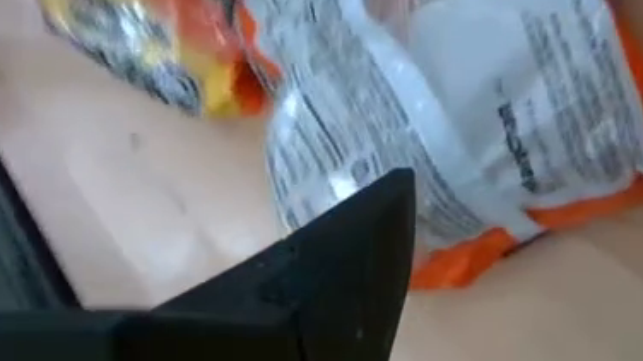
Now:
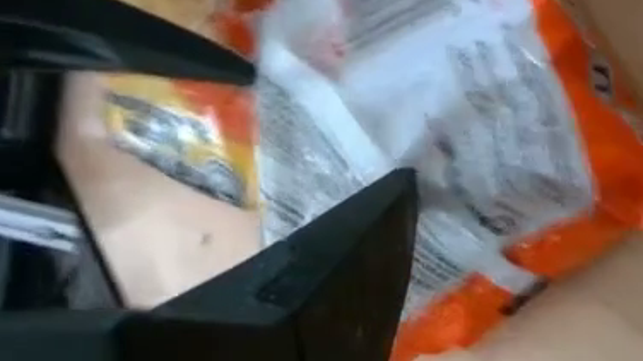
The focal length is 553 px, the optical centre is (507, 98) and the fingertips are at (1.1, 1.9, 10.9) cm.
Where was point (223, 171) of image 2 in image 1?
[178, 77]
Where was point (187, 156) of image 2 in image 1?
[139, 55]
